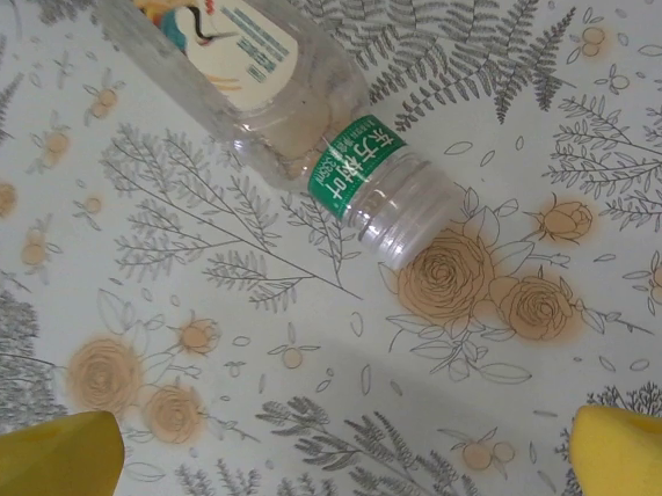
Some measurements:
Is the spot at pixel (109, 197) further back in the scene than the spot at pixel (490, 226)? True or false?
True

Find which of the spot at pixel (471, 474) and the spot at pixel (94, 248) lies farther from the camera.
The spot at pixel (94, 248)

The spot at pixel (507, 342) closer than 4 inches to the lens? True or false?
False

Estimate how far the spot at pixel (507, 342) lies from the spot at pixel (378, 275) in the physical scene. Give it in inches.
2.4 inches

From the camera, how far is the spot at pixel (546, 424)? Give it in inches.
7.1 inches

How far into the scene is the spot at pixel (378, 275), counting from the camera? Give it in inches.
8.0 inches

